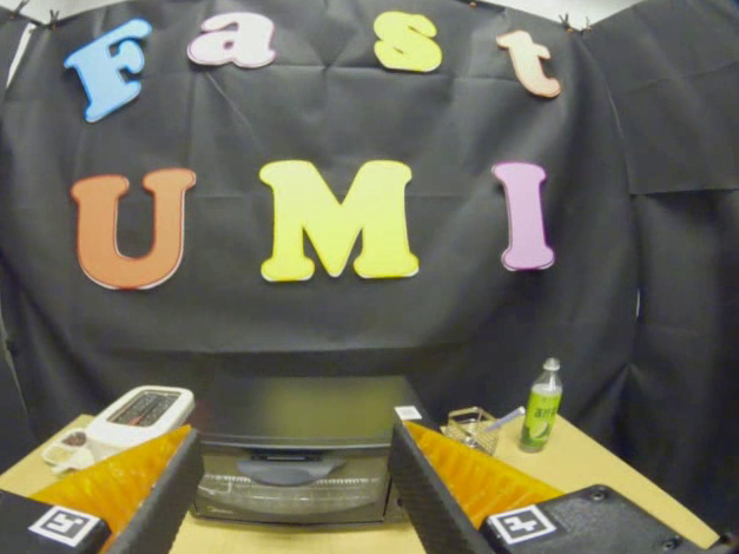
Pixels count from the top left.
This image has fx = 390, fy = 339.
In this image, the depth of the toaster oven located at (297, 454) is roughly 375 mm.
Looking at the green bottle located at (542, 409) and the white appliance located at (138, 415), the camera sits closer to the white appliance.
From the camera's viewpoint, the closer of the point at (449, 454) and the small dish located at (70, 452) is the point at (449, 454).
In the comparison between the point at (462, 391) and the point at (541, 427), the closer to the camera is the point at (541, 427).
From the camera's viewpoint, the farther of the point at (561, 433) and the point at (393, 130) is the point at (393, 130).
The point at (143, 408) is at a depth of 476 mm.
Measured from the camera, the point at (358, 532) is 415 mm away.
